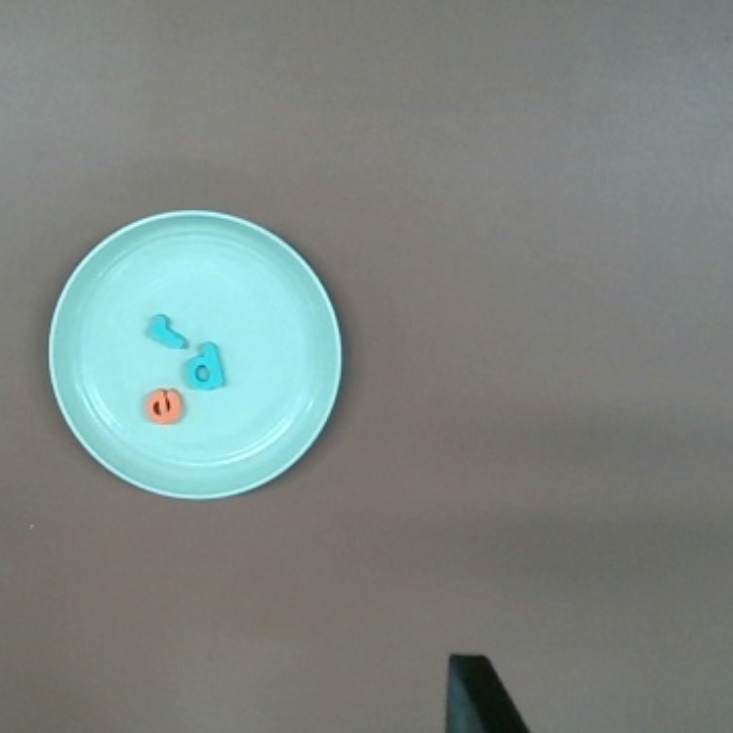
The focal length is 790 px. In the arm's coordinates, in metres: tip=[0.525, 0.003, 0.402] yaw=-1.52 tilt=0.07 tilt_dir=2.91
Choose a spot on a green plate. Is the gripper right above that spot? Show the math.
Green plate: pixel (270, 301)
Going straight down, the gripper lands at: (264, 365)
Gap right in the image ≈ 0.004 m
Gap up in the image ≈ 0.045 m
Image right, in the arm's axes = (cos(yaw), sin(yaw)) = (cos(-1.52), sin(-1.52)) = (0.051, -0.999)
Image up, in the arm's axes = (-sin(yaw), cos(yaw)) = (0.999, 0.051)
Move = gap right × image right + gap up × image up = 0.004 × (0.051, -0.999) + 0.045 × (0.999, 0.051) = (0.045, -0.002) m
New position = tip + move = (0.525, 0.003) + (0.045, -0.002) = (0.570, 0.001) m
Length of the move = √(0.045² + (-0.002)²) = 0.045 m
Lined up (within 0.02 m)? 0.045 ≥ 0.02, so no
